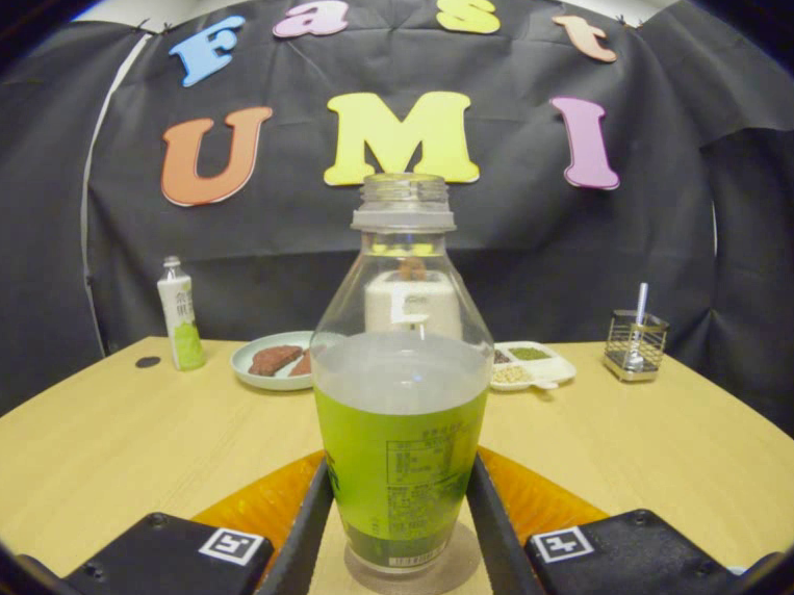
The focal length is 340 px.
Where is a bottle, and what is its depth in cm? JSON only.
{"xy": [400, 342], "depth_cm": 9.8}
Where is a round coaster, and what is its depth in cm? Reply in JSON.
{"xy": [451, 566], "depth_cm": 15.3}
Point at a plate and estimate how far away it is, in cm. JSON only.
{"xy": [298, 337], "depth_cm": 57.4}
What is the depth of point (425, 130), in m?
0.612
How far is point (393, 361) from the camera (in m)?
0.096
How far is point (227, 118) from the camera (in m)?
0.580
